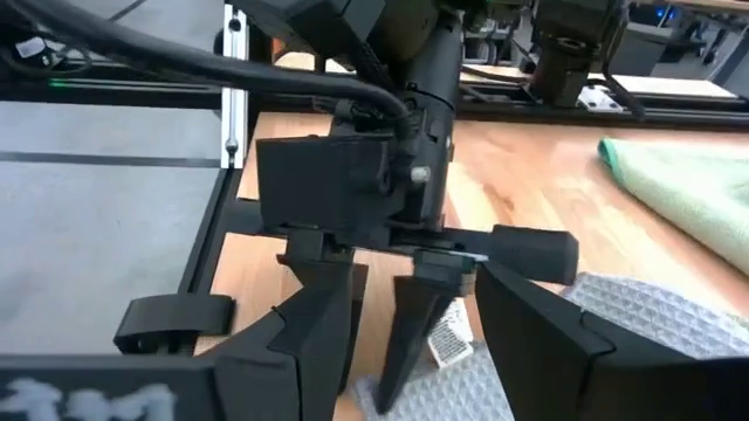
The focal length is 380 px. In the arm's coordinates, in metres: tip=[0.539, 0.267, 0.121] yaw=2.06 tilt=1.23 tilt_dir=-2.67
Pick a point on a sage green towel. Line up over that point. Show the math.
Sage green towel: at (687, 179)
Spot straight below the gripper: below the picture
Offset right in the picture ≈ 0.296 m
Offset up in the picture ≈ 0.231 m
Picture right, in the arm's axes = (cos(yaw), sin(yaw)) = (cos(2.06), sin(2.06)) = (-0.470, 0.883)
Picture up, in the arm's axes = (-sin(yaw), cos(yaw)) = (-0.883, -0.470)
Move = offset right * picture right + offset up * picture up = 0.296 * (-0.470, 0.883) + 0.231 * (-0.883, -0.470) = (-0.343, 0.153) m
Target = tip + move = (0.539, 0.267) + (-0.343, 0.153) = (0.196, 0.420) m
Distance to move = sqrt((-0.343)^2 + 0.153^2) = 0.376 m
Lined up to begin with (within 0.02 m)? 0.376 >= 0.02, so no
